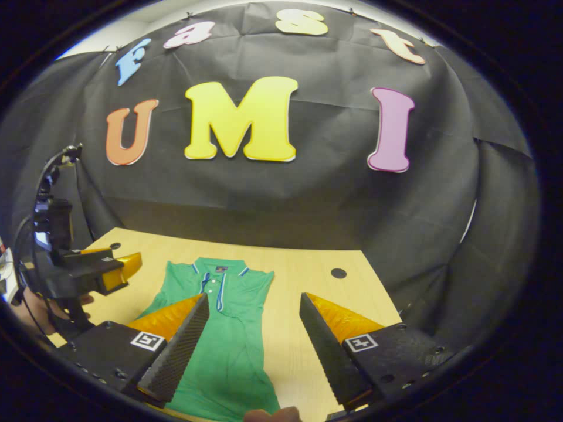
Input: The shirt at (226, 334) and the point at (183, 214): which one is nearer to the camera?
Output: The shirt at (226, 334)
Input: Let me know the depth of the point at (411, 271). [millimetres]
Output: 579 millimeters
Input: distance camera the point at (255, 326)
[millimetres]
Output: 337 millimeters
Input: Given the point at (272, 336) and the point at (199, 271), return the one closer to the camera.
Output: The point at (272, 336)
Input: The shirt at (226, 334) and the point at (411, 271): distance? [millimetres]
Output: 694 millimeters
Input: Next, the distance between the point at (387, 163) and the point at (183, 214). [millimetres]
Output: 704 millimeters
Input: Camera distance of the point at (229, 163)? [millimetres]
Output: 528 millimeters
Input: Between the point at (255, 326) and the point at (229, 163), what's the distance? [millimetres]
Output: 499 millimeters
